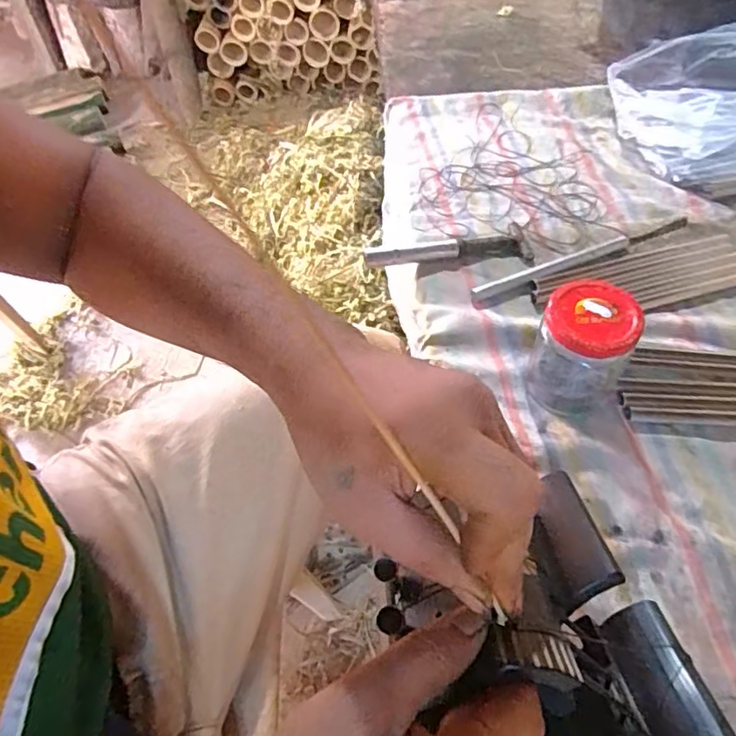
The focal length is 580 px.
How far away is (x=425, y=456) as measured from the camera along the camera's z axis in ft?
0.658

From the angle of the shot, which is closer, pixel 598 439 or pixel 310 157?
pixel 598 439

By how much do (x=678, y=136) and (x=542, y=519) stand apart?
0.495 metres

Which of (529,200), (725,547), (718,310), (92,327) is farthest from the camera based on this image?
(92,327)

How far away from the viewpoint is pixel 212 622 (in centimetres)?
44.5

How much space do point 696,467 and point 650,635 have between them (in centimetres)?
17.9

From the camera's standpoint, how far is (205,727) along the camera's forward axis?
40.9 centimetres

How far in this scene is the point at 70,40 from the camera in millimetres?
1714

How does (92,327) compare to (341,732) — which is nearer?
(341,732)

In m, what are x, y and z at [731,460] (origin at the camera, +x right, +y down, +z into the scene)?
(0.269, 0.069, 0.433)

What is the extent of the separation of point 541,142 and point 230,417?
1.545 ft

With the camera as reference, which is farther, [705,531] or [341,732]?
[705,531]

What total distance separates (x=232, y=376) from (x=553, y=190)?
388 mm

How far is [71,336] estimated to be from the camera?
4.077ft

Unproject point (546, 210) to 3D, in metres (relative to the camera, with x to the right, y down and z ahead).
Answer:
(0.186, -0.164, 0.609)

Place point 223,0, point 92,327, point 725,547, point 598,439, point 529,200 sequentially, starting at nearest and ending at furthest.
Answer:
point 725,547
point 598,439
point 529,200
point 92,327
point 223,0

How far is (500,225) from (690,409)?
252mm

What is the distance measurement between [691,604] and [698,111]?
48.6 centimetres

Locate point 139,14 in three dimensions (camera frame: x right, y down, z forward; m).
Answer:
(-0.678, -1.047, 1.731)

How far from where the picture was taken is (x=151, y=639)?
39.7 centimetres

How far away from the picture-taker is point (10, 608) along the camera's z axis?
0.267 metres

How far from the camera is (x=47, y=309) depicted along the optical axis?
126.7 centimetres

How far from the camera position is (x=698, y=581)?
0.382 metres
